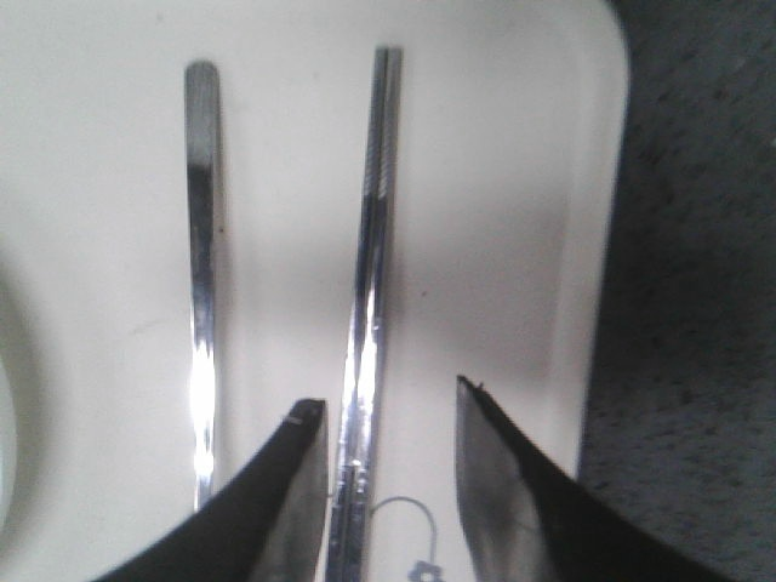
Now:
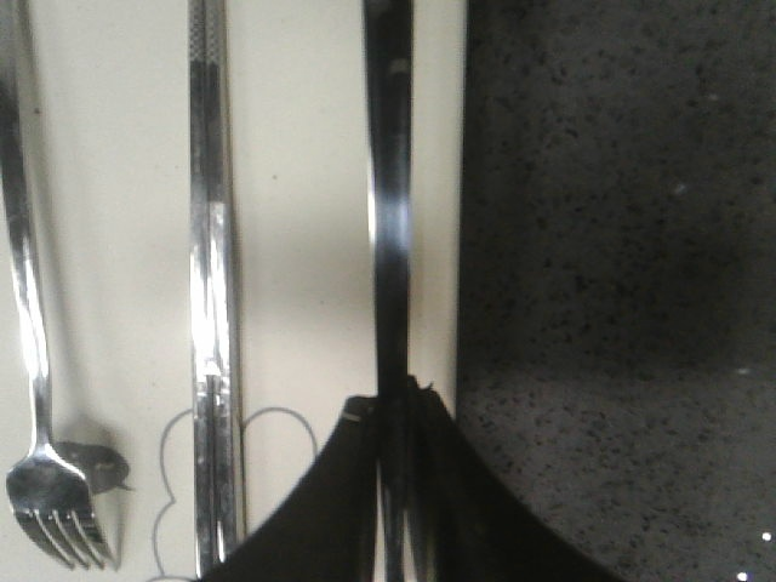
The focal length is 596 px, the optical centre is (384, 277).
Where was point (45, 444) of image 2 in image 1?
hidden
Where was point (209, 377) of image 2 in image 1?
[349, 468]
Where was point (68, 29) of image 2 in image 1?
[258, 164]
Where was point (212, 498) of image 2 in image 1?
[342, 579]
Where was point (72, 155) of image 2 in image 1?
[249, 269]
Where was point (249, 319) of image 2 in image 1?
[388, 417]
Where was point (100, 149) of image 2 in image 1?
[274, 265]
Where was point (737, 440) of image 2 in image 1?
out of view
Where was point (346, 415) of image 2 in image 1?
on the gripper
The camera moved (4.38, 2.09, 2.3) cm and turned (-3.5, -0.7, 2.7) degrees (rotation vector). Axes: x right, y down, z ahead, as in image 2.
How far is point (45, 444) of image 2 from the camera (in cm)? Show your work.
Match in image 1: hidden, so can't triangulate
Depth ≈ 17.3 cm
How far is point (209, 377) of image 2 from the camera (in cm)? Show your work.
Match in image 1: (349, 468)
Lens distortion: small
With the camera's turn undone = (349, 468) rotated by (3.5, 0.7, -2.7) degrees = (365, 430)
Parallax in x = 365 - 209 = 156 px
Pixels from centre = 365 - 384 = -19 px
Depth = (focal length * move right - pixels from centre * move ahead) / parallax = (596 * 4.38 - (-19) * 2.3) / 156 = (2610.48 - (-43.7)) / 156 = 2654.18 / 156 = 17.0 cm
